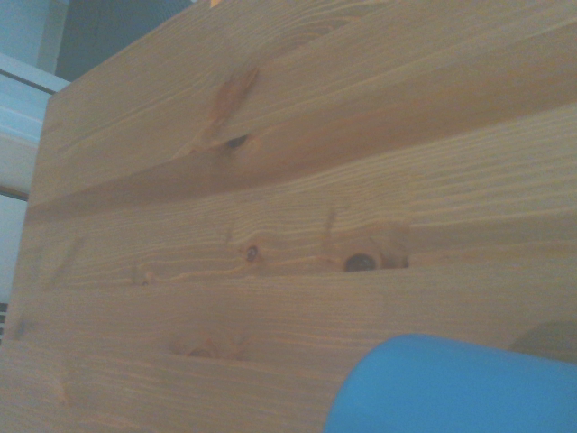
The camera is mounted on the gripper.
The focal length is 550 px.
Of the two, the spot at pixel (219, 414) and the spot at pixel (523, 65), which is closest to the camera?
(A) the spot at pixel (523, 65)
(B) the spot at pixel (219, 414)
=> (A) the spot at pixel (523, 65)
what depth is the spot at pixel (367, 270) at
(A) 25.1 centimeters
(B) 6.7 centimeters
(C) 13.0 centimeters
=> (A) 25.1 centimeters
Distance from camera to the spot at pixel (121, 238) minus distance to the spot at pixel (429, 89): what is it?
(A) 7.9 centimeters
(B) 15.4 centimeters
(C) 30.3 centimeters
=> (B) 15.4 centimeters
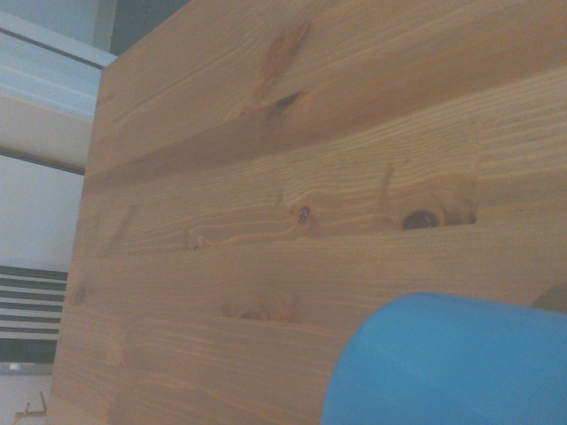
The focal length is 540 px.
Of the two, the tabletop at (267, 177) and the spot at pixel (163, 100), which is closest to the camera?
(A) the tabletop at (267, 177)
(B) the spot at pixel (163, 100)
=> (A) the tabletop at (267, 177)
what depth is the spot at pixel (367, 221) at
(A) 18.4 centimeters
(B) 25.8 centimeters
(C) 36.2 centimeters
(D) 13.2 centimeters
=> (B) 25.8 centimeters
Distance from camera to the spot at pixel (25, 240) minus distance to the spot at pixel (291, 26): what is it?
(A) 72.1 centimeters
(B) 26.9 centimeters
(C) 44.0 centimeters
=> (A) 72.1 centimeters
